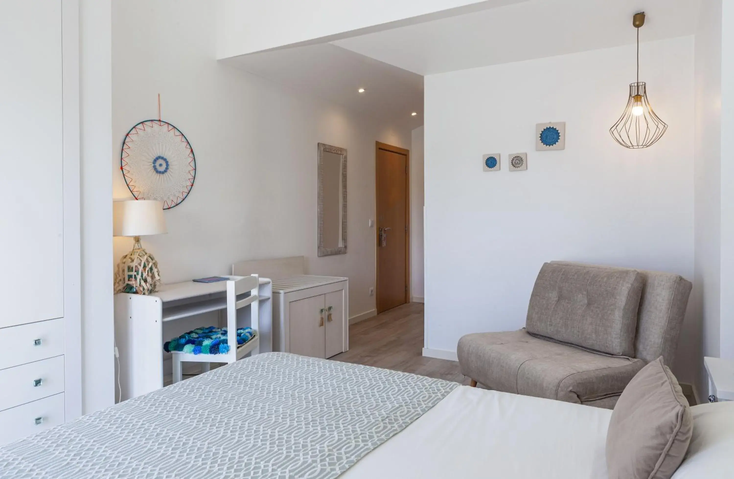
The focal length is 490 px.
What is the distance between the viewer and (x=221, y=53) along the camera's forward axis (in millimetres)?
3582

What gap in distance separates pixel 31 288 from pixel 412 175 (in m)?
5.14

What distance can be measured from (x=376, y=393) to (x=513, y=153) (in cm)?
256

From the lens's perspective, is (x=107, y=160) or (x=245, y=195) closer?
(x=107, y=160)

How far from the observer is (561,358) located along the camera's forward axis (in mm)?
2480

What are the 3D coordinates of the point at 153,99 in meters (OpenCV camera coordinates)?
(-1.37, -0.90, 3.15)

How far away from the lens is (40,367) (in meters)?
2.12

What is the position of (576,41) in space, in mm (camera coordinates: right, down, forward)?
(1332, -1260, 3123)

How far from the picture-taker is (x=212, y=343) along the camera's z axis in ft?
8.76

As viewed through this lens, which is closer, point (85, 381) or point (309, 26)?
point (85, 381)

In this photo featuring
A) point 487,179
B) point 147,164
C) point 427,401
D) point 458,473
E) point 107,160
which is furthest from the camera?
point 487,179

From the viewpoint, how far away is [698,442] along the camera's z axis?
36.7 inches

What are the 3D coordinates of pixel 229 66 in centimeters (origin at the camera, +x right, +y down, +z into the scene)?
(-104, -131, 371)

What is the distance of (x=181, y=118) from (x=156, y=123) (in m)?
0.21

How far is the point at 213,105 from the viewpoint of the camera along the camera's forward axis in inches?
141

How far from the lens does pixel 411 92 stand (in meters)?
4.85

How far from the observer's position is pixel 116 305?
2.74m

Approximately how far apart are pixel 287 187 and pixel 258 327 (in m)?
1.63

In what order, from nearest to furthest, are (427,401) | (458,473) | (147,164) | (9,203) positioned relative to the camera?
1. (458,473)
2. (427,401)
3. (9,203)
4. (147,164)

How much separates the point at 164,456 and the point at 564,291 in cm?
242

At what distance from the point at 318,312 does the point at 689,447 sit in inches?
120

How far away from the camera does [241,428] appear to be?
1254mm

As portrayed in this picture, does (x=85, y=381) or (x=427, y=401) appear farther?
(x=85, y=381)
